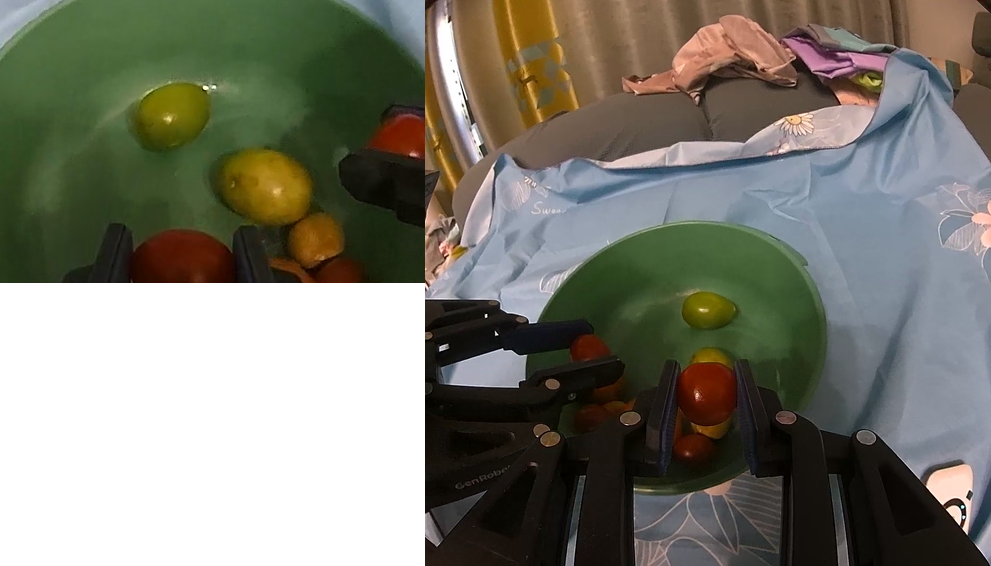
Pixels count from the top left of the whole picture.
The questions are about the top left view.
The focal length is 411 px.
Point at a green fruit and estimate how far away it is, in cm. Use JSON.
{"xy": [172, 115], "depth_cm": 20.9}
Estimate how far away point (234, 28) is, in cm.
21.6
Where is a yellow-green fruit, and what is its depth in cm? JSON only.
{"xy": [265, 183], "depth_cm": 18.2}
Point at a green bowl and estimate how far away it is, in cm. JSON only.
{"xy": [25, 125], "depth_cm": 18.4}
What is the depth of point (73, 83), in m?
0.202
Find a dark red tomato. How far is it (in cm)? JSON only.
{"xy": [183, 270], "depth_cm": 10.7}
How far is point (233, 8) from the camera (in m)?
0.209
